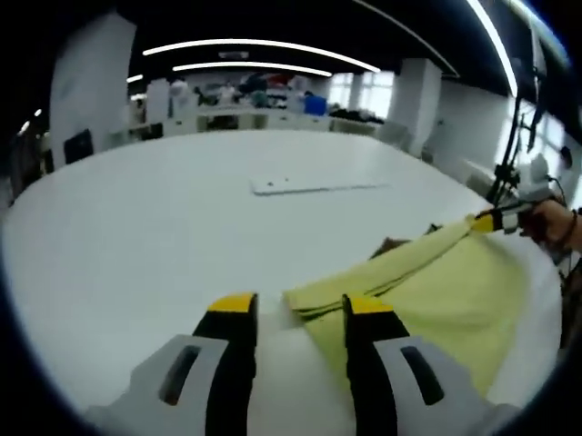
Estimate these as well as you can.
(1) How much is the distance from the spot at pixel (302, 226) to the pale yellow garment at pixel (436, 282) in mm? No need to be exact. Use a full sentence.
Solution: From the spot at pixel (302, 226) to the pale yellow garment at pixel (436, 282) it is 173 mm.
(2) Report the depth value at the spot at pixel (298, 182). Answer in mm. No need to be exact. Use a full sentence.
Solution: The spot at pixel (298, 182) lies at roughly 343 mm from the camera.
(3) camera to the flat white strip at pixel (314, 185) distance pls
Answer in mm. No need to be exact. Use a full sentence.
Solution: The scene depth at the flat white strip at pixel (314, 185) is 336 mm.
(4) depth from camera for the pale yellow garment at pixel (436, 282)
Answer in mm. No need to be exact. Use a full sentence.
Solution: The camera is separated from the pale yellow garment at pixel (436, 282) by 161 mm.
